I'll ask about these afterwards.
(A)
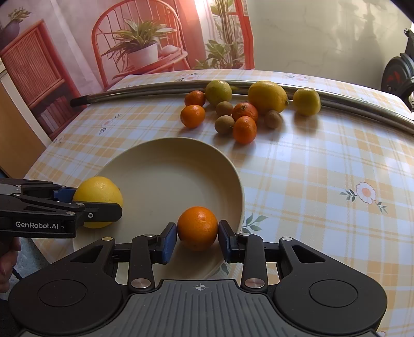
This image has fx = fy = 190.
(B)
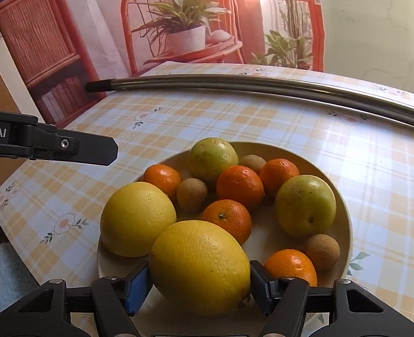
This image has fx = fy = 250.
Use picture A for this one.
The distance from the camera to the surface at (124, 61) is 25.6 inches.
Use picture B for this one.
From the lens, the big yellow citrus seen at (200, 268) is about 4.0 inches away.
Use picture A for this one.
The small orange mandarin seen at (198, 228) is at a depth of 5.1 inches.
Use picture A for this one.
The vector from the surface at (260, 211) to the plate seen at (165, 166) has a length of 5.2 inches.
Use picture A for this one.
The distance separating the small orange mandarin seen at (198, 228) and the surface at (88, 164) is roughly 10.6 inches.
